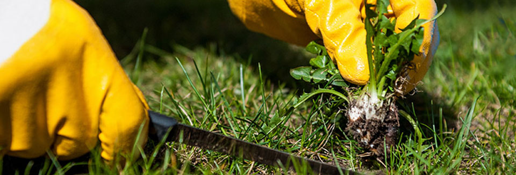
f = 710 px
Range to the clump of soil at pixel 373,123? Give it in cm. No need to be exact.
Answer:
Somewhere near 57 centimetres.
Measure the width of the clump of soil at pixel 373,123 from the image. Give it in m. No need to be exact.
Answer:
Looks like 0.04 metres.
